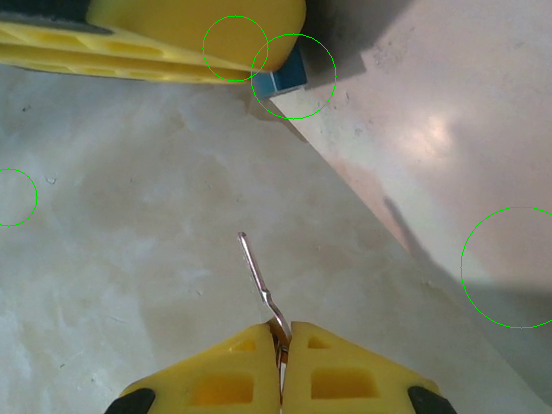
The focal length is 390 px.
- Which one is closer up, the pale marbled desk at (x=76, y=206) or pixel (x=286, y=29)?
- pixel (x=286, y=29)
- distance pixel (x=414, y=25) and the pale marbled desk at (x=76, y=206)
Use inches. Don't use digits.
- seven inches
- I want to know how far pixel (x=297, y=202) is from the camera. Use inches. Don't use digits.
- seven inches
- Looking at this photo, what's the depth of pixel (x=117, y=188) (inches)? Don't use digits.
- eight inches
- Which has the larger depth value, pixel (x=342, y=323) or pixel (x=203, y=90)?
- pixel (x=203, y=90)
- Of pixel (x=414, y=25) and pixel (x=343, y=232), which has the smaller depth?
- pixel (x=414, y=25)
